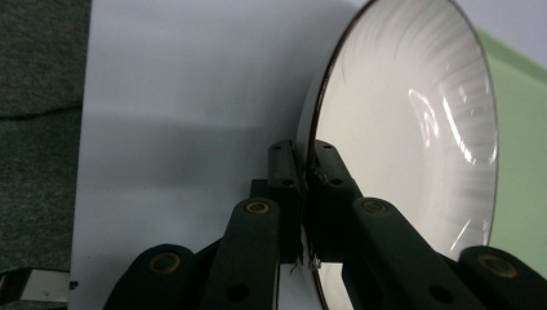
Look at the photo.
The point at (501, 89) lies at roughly 0.269 m from the camera.
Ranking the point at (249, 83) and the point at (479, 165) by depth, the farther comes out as the point at (479, 165).
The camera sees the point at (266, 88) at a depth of 0.138 m.
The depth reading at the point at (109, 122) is 0.104 m.
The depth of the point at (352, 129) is 0.168 m.
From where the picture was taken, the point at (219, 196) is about 0.123 m away.
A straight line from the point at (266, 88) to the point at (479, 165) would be 0.164 m long.
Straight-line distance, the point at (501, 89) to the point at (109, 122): 0.331 m.
